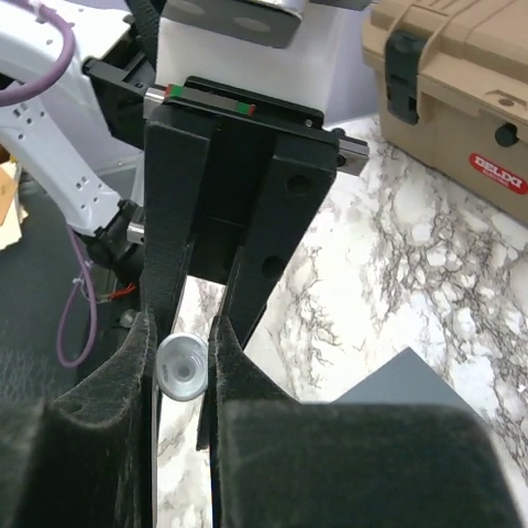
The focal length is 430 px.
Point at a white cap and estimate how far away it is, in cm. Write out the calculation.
Position in the image: (180, 356)
Edges: (181, 333), (181, 400)
Apparent size = 400 - 333 = 67 px
Physical size ≈ 2.0 cm
Distance = focal length × physical size / apparent size = 430 × 2.0 / 67 = 12.8 cm
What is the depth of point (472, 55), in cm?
43.2
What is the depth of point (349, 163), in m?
0.148
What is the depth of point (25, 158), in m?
0.468
